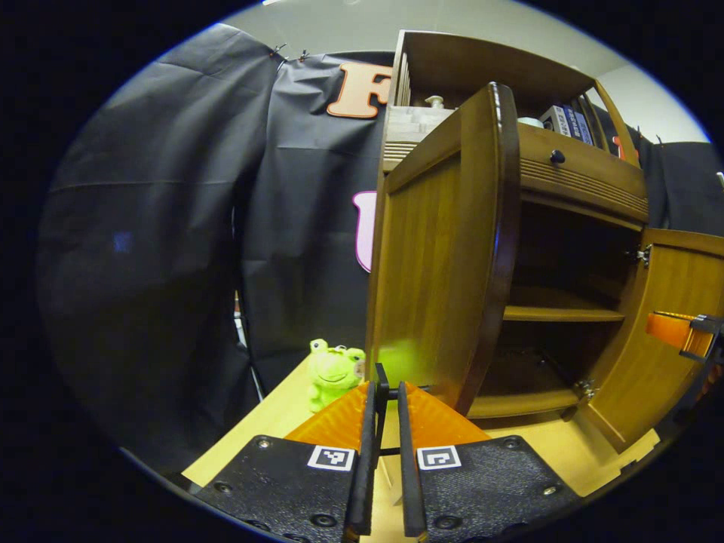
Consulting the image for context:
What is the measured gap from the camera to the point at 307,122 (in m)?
0.601

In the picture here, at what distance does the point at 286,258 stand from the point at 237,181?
0.270 metres

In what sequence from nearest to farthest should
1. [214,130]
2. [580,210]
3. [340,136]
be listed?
[580,210]
[214,130]
[340,136]

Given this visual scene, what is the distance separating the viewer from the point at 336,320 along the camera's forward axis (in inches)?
29.40

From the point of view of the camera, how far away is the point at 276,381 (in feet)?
2.380

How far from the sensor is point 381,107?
0.639 m

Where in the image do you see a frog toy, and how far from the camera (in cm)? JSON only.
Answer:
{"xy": [334, 370], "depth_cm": 48.0}

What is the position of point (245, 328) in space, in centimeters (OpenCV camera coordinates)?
(-34.5, 18.5, 63.3)

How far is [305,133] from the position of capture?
0.599 meters

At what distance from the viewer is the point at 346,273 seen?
0.713m

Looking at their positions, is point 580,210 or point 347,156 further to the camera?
point 347,156

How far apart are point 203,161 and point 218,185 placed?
7.8 cm

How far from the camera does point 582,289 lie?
0.430 metres

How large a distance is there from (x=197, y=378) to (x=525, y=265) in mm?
1006

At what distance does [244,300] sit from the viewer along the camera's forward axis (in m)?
0.608

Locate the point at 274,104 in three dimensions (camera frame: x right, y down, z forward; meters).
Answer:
(-0.294, -0.588, 0.546)

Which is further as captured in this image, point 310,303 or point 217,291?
point 310,303

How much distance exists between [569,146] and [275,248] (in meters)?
0.702

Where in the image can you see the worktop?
(570, 453)
